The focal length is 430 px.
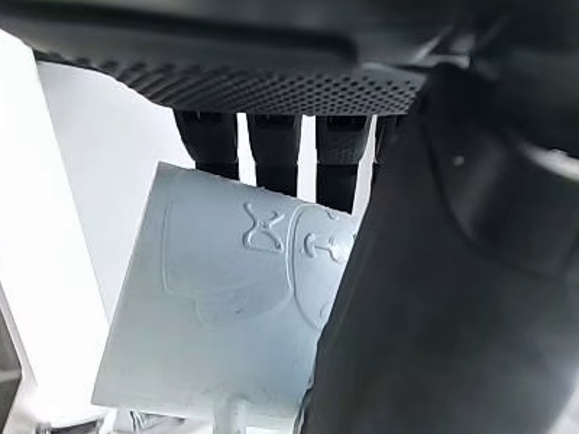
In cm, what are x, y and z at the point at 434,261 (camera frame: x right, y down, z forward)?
(1.7, 0.5, 4.9)

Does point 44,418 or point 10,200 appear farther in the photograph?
point 10,200

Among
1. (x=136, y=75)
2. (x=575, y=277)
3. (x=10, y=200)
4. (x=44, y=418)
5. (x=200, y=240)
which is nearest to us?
(x=575, y=277)

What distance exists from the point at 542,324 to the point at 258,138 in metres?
0.10

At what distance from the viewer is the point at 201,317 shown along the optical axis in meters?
0.11

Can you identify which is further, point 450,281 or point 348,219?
point 348,219

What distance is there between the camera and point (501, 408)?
51mm

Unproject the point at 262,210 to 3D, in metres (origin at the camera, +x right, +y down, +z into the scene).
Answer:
(-0.007, -0.002, 0.118)

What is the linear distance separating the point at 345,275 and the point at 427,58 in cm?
3.0

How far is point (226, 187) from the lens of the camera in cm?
11.6

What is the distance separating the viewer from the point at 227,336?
0.355 ft

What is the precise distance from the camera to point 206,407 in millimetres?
102

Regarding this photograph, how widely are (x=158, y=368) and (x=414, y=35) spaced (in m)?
0.09

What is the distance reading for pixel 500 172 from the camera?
1.74 inches

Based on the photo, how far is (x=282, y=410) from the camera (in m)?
0.10

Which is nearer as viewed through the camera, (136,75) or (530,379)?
(530,379)

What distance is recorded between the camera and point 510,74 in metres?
0.05

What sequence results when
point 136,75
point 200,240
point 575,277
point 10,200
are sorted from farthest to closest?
point 10,200 > point 200,240 > point 136,75 > point 575,277

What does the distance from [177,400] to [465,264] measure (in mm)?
80

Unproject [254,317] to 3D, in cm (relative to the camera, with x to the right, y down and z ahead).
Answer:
(-0.9, 2.6, 11.1)

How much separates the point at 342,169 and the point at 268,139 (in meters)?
0.03

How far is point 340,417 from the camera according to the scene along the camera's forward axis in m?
0.06

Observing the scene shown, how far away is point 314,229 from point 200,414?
5.6 centimetres
